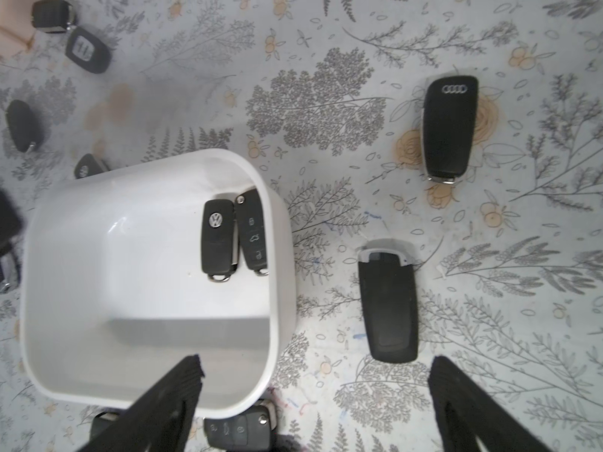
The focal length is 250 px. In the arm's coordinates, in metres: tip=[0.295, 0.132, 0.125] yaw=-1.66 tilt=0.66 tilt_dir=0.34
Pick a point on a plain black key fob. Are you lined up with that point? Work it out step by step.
Plain black key fob: at (387, 301)
Spot straight below the gripper: (358, 313)
Error right in the image ≈ 0.023 m
Error up in the image ≈ 0.012 m
Image right, in the arm's axes = (cos(yaw), sin(yaw)) = (cos(-1.66), sin(-1.66)) = (-0.089, -0.996)
Image up, in the arm's axes = (-sin(yaw), cos(yaw)) = (0.996, -0.089)
Move = error right × image right + error up × image up = 0.023 × (-0.089, -0.996) + 0.012 × (0.996, -0.089) = (0.010, -0.024) m
Goal = tip + move = (0.295, 0.132) + (0.010, -0.024) = (0.305, 0.108) m
Distance to move = √(0.010² + (-0.024)²) = 0.026 m
Lined up (within 0.02 m)? 0.026 ≥ 0.02, so no
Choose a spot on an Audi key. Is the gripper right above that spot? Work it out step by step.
Audi key: at (448, 128)
Spot straight below the gripper: (358, 313)
Error right in the image ≈ 0.066 m
Error up in the image ≈ 0.124 m
Image right, in the arm's axes = (cos(yaw), sin(yaw)) = (cos(-1.66), sin(-1.66)) = (-0.089, -0.996)
Image up, in the arm's axes = (-sin(yaw), cos(yaw)) = (0.996, -0.089)
Move = error right × image right + error up × image up = 0.066 × (-0.089, -0.996) + 0.124 × (0.996, -0.089) = (0.118, -0.077) m
Goal = tip + move = (0.295, 0.132) + (0.118, -0.077) = (0.413, 0.055) m
Distance to move = √(0.118² + (-0.077)²) = 0.141 m
Lined up (within 0.02 m)? 0.141 ≥ 0.02, so no
